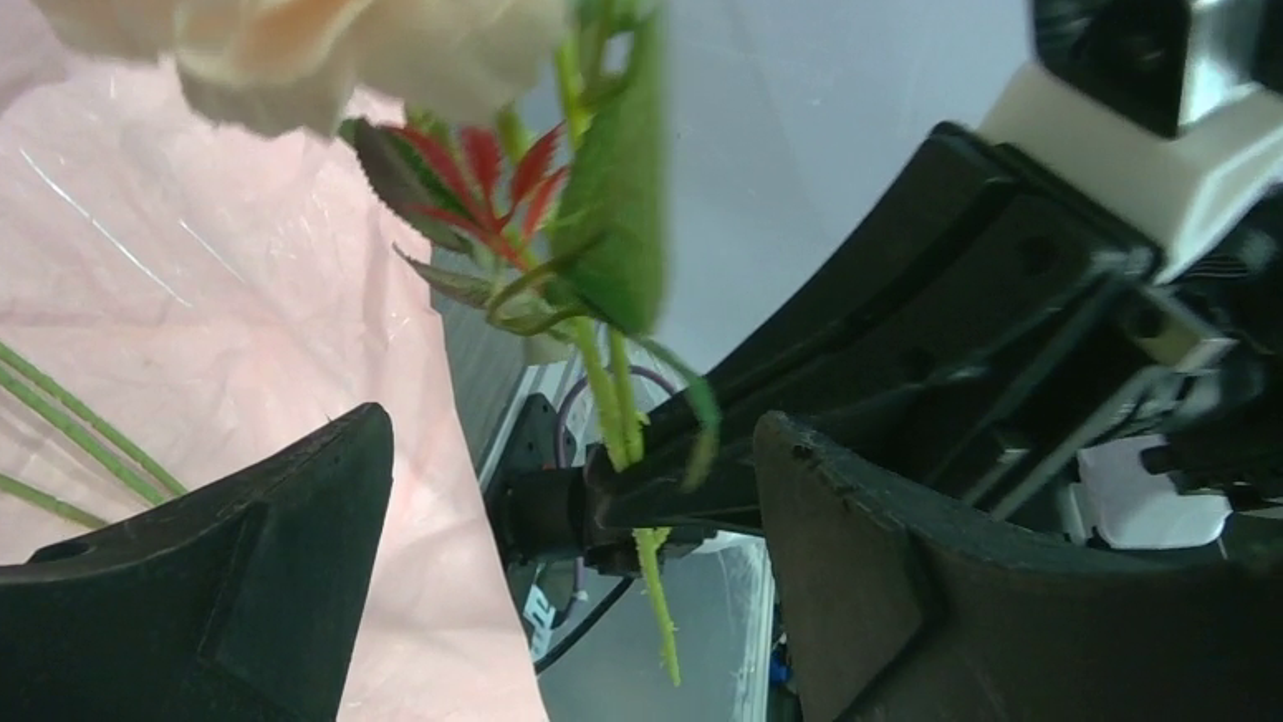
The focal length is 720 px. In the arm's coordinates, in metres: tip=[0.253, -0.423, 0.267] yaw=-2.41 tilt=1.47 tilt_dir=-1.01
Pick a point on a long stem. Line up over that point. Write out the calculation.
Long stem: at (37, 502)
Spot straight below the gripper: (19, 544)
Error right in the picture: about 0.000 m
Error up in the picture: about 0.016 m
Picture right, in the arm's axes = (cos(yaw), sin(yaw)) = (cos(-2.41), sin(-2.41)) = (-0.744, -0.668)
Picture up, in the arm's axes = (-sin(yaw), cos(yaw)) = (0.668, -0.744)
Move = error right * picture right + error up * picture up = 0.000 * (-0.744, -0.668) + 0.016 * (0.668, -0.744) = (0.011, -0.012) m
Goal = tip + move = (0.253, -0.423) + (0.011, -0.012) = (0.264, -0.435) m
Length of the move = sqrt(0.011^2 + (-0.012)^2) = 0.016 m
Lined up before the move (within 0.02 m)? 0.016 < 0.02, so yes
